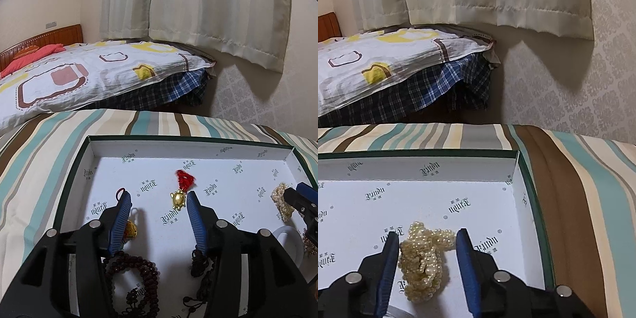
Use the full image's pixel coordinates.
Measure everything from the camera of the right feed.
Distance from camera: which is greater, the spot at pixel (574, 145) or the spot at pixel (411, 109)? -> I think the spot at pixel (411, 109).
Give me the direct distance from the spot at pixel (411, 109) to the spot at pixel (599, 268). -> My estimate is 654 millimeters.
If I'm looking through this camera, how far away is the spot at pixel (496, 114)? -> Maybe 957 millimeters.
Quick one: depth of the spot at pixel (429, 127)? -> Somewhere near 302 millimeters.
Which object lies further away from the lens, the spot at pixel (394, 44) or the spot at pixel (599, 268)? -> The spot at pixel (394, 44).
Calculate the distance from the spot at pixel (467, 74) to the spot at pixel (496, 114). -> ~307 millimeters
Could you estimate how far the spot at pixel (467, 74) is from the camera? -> I'd say 685 millimeters.
